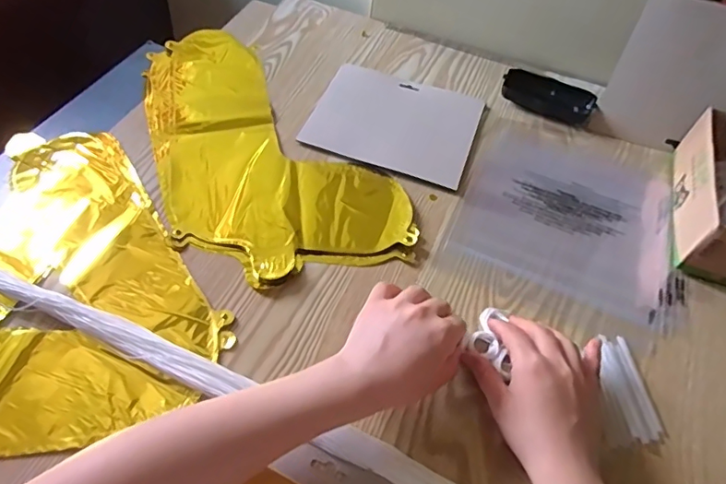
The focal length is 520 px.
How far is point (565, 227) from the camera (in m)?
0.555
